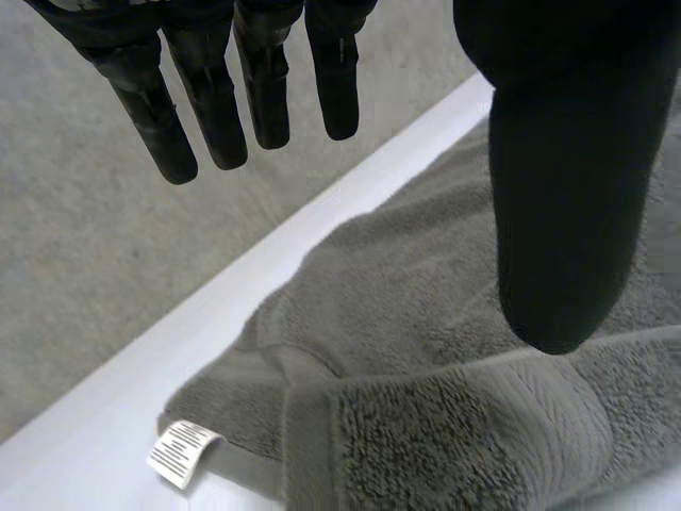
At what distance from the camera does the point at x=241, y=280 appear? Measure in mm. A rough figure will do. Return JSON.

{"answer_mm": 594}

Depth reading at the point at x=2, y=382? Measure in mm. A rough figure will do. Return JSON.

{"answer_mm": 549}

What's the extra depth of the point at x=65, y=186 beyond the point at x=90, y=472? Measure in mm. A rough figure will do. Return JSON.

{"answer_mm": 194}

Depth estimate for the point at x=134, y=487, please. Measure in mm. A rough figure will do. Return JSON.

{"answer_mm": 317}

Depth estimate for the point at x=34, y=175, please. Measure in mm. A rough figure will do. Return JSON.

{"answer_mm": 545}

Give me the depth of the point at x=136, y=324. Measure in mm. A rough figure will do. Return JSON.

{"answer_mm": 626}

